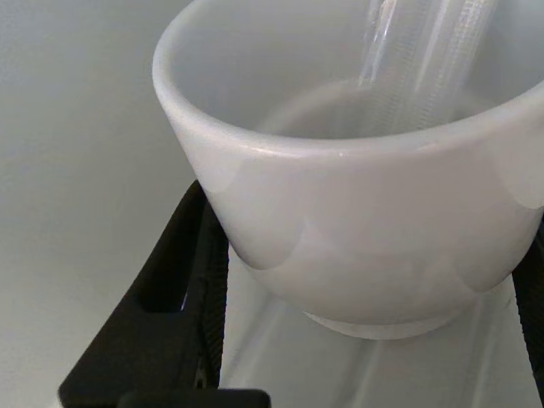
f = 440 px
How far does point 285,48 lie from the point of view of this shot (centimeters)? 12.1
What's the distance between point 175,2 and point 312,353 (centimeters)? 15.2
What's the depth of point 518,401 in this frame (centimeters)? 11.1
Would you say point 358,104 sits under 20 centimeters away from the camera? Yes
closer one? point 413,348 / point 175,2 point 413,348
